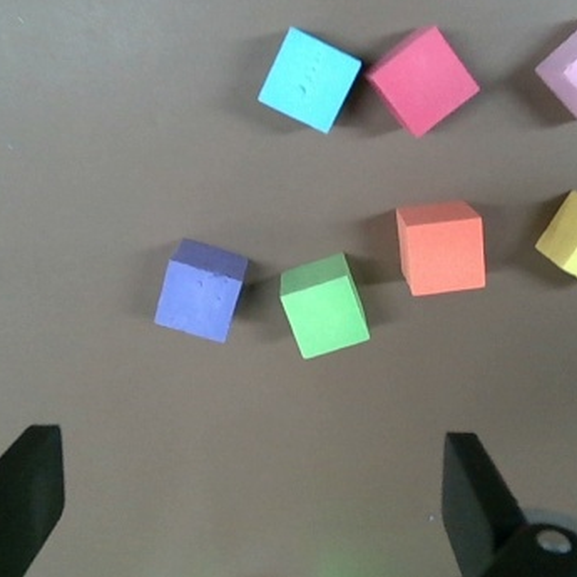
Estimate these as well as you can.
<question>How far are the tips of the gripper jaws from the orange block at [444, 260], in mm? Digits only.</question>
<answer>382</answer>
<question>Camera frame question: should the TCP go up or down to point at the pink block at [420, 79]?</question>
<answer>up</answer>
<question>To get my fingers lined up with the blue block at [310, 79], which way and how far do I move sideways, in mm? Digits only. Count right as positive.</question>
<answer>21</answer>
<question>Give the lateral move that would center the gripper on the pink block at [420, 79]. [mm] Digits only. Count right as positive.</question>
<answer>104</answer>
